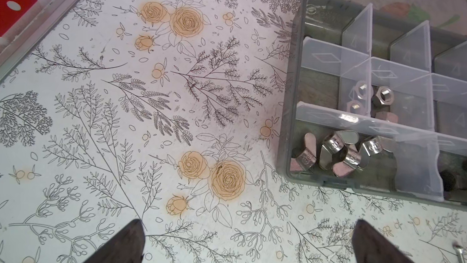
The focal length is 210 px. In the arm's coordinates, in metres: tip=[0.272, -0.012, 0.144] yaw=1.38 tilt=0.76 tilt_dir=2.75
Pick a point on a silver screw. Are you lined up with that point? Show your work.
Silver screw: pixel (458, 247)
Where the gripper would land, going straight down: (227, 194)
Error right in the image: about 0.272 m
Error up in the image: about -0.058 m
Image right, in the arm's axes = (cos(yaw), sin(yaw)) = (cos(1.38), sin(1.38)) = (0.190, 0.982)
Image up, in the arm's axes = (-sin(yaw), cos(yaw)) = (-0.982, 0.190)
Move = error right * image right + error up * image up = 0.272 * (0.190, 0.982) + (-0.058) * (-0.982, 0.190) = (0.109, 0.256) m
Goal = tip + move = (0.272, -0.012) + (0.109, 0.256) = (0.381, 0.244) m
Length of the move = sqrt(0.109^2 + 0.256^2) = 0.278 m
Lined up (within 0.02 m)? 0.278 >= 0.02, so no
